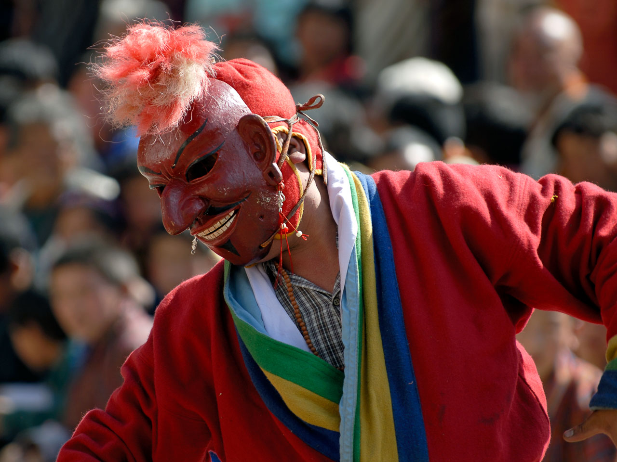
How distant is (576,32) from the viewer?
1045cm

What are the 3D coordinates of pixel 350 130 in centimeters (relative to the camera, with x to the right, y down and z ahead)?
(28, -67, 1072)

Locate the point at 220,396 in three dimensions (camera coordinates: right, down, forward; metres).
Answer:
(-0.26, 0.48, 4.66)

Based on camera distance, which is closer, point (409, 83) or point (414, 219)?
point (414, 219)

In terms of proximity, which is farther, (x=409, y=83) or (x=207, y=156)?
(x=409, y=83)

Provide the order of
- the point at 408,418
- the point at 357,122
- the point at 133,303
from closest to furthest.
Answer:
the point at 408,418, the point at 133,303, the point at 357,122

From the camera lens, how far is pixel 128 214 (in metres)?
10.8

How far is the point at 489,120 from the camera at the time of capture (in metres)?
10.1

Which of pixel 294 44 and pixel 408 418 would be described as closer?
pixel 408 418

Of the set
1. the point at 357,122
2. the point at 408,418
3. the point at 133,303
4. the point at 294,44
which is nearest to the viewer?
the point at 408,418

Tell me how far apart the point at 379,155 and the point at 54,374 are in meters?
2.35

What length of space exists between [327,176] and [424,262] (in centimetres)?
49

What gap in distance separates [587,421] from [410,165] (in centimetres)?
506

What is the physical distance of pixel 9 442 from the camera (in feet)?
30.4

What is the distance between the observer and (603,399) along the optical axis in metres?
4.09

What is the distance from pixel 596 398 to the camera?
163 inches

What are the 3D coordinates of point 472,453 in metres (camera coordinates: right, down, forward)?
(0.43, 0.58, 4.21)

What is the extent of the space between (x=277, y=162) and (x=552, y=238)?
2.58 ft

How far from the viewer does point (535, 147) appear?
9.54 m

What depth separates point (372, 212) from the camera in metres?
4.64

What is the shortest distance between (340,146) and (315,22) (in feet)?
7.22

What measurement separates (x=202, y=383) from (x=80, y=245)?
166 inches

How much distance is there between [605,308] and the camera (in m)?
4.22
